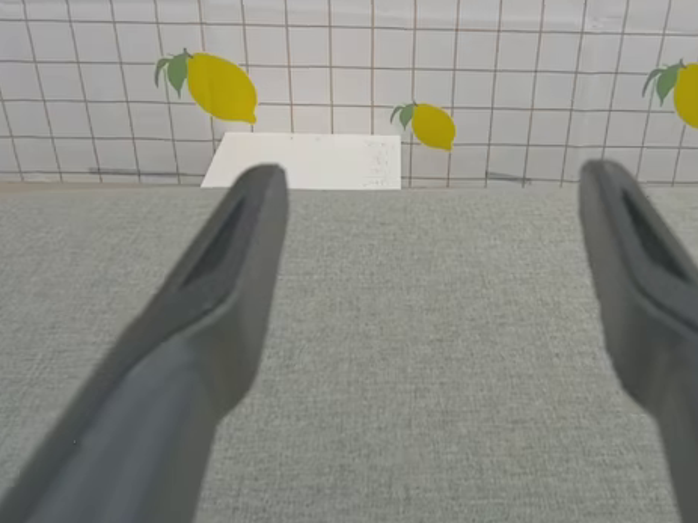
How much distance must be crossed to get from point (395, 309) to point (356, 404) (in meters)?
0.054

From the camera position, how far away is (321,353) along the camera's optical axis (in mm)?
293

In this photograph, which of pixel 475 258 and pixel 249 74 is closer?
pixel 475 258

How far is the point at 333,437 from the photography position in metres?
0.259

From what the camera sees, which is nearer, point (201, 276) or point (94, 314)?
point (201, 276)

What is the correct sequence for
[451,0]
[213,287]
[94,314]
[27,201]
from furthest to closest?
[451,0] > [27,201] > [94,314] > [213,287]

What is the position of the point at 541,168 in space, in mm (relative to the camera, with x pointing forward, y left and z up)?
(915, -245, 118)

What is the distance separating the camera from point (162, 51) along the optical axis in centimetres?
84.3

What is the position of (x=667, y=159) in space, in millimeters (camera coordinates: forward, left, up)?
(903, -404, 129)

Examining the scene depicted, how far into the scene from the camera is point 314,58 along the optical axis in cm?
84.0

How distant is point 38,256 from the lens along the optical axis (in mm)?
359

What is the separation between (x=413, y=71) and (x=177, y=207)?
519mm

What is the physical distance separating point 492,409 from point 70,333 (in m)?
0.169

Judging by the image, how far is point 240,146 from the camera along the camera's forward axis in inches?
34.34

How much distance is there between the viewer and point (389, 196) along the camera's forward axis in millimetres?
391

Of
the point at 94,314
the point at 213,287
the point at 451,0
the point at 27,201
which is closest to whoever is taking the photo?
the point at 213,287

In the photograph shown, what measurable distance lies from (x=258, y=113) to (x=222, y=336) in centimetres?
83.1

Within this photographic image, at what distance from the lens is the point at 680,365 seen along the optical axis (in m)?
0.080

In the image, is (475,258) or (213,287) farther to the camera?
(475,258)

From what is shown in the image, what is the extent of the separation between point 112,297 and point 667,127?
0.760 m

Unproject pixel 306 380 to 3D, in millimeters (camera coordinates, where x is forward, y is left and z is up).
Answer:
(281, 15, -42)

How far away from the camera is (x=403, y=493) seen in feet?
0.790

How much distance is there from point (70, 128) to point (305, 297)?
699 millimetres
